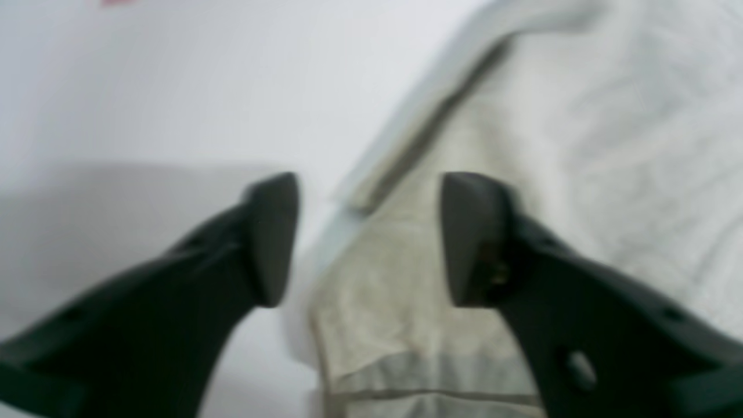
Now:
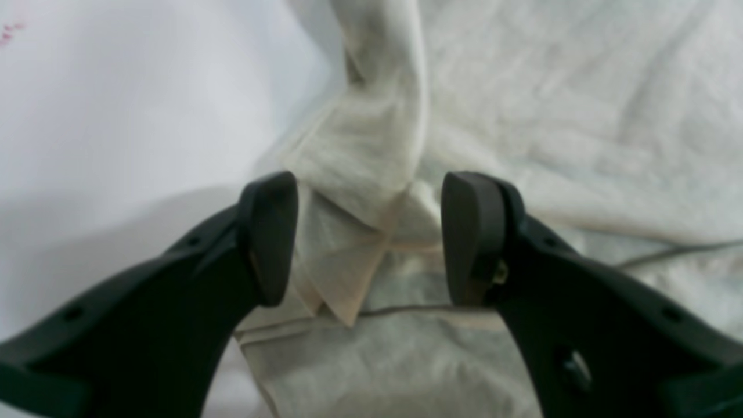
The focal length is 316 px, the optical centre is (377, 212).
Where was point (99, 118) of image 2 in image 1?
[285, 97]
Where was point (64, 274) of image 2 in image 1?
[157, 221]
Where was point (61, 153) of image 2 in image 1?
[226, 111]
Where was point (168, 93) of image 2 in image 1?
[363, 102]
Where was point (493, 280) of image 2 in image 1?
on the gripper
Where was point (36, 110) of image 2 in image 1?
[222, 66]
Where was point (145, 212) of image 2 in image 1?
hidden
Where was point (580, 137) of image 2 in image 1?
[668, 249]
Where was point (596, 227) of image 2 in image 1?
hidden
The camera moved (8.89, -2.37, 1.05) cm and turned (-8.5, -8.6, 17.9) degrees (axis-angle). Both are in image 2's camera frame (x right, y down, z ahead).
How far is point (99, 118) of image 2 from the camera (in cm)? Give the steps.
In image 1: (285, 97)
Lens distortion: small
With the camera's turn undone = (285, 97) rotated by (8.5, 8.6, -17.9) degrees = (292, 75)
Shift in x = 292 − 99 = 193 px
Pixels from centre = 292 − 377 = -85 px
Depth = (focal length × move right − pixels from centre × move ahead) ÷ shift = (316 × 8.89 − (-85) × 1.05) ÷ 193 = (2809.24 − (-89.25)) ÷ 193 = 2898.49 ÷ 193 = 15.0 cm
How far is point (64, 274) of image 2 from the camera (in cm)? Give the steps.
In image 1: (157, 221)
Lens distortion: small
With the camera's turn undone = (157, 221) rotated by (8.5, 8.6, -17.9) degrees = (227, 230)
Shift in x = 227 − 64 = 163 px
Pixels from centre = 227 − 377 = -150 px
Depth = (focal length × move right − pixels from centre × move ahead) ÷ shift = (316 × 8.89 − (-150) × 1.05) ÷ 163 = (2809.24 − (-157.5)) ÷ 163 = 2966.74 ÷ 163 = 18.2 cm
